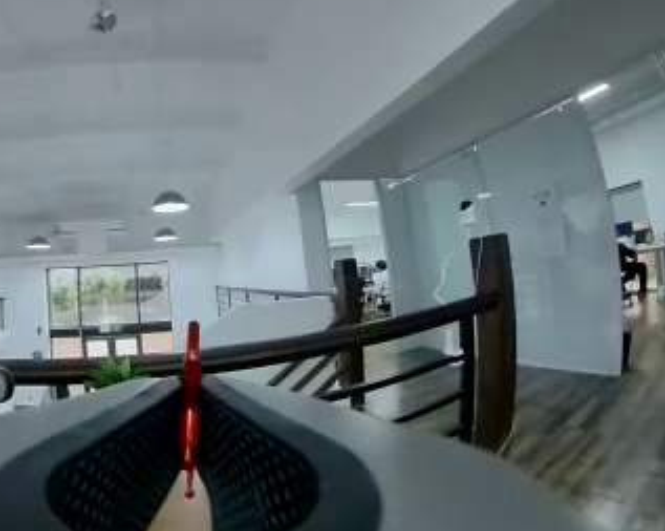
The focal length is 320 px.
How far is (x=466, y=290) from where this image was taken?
336.9 cm

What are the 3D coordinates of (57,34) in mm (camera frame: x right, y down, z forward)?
(-1914, -1791, 1387)

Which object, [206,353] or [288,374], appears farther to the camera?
[288,374]

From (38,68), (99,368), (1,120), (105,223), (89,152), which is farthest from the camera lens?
(105,223)

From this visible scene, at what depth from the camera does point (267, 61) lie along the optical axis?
2689 mm

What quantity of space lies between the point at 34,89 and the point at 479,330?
371.6 cm

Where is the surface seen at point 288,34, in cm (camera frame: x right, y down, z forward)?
(-22.3, -188.0, 225.1)

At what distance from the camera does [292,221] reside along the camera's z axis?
329.4cm

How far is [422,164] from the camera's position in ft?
11.551

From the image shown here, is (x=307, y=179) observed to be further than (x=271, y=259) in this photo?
No

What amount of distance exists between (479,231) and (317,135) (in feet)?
6.141

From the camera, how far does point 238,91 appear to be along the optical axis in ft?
9.829

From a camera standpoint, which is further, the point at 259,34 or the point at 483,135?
the point at 483,135

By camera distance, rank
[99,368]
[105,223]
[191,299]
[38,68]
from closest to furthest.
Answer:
[99,368]
[38,68]
[105,223]
[191,299]

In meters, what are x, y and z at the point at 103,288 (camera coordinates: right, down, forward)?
(-3.886, 0.515, 4.551)

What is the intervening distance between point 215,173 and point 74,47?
9.520 feet

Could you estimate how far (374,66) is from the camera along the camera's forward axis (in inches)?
62.27

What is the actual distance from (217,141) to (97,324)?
3.832m

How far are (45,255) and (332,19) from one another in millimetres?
5513

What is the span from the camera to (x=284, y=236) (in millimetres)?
3484

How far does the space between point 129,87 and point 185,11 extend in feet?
3.412

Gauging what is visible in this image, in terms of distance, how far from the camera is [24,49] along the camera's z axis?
1.316m

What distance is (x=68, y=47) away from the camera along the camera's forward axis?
1550mm
